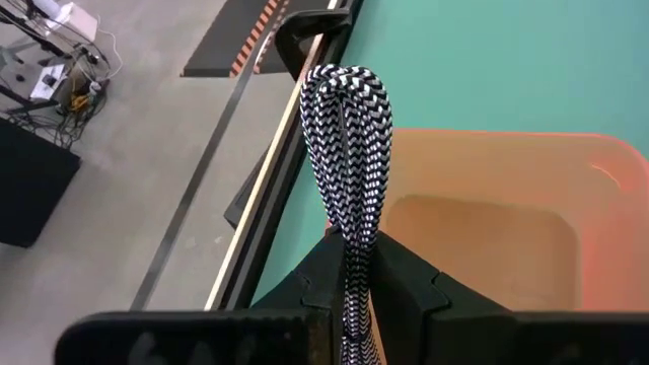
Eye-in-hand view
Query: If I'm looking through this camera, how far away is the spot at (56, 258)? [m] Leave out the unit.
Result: 1.8
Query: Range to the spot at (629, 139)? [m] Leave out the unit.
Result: 0.2
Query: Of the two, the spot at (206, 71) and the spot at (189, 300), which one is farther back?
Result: spot at (206, 71)
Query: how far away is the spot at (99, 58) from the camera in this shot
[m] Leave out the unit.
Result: 2.5
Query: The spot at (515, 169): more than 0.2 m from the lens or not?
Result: no
